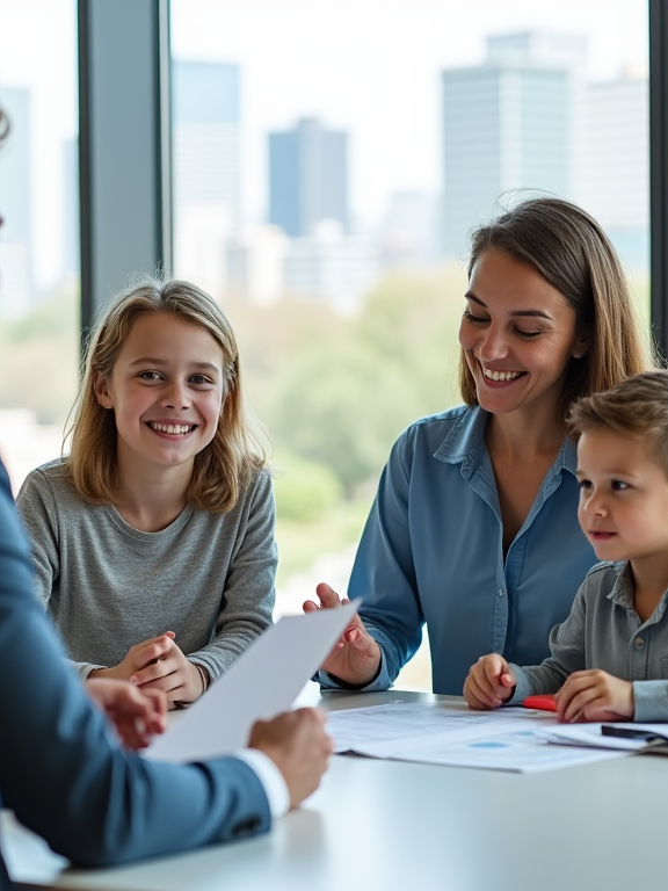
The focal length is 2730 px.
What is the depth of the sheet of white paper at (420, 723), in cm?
236.2
